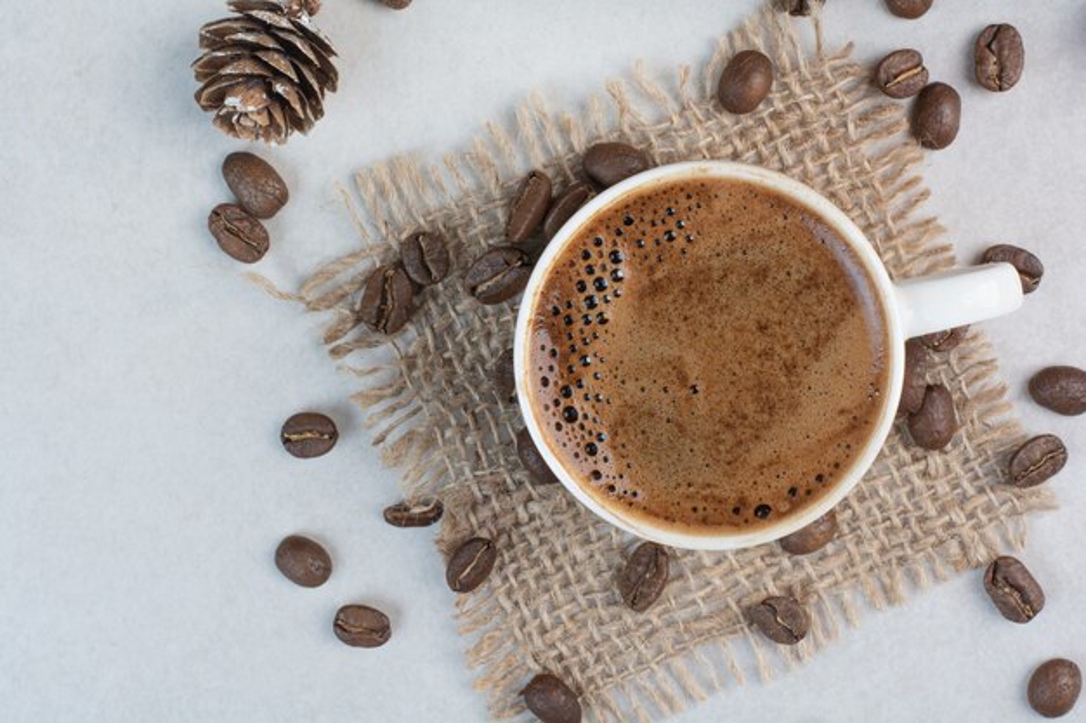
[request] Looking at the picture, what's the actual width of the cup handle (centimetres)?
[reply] 1.2 cm
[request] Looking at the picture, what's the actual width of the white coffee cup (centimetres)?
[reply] 7.4 cm
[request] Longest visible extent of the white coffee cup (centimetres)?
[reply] 10.7 cm
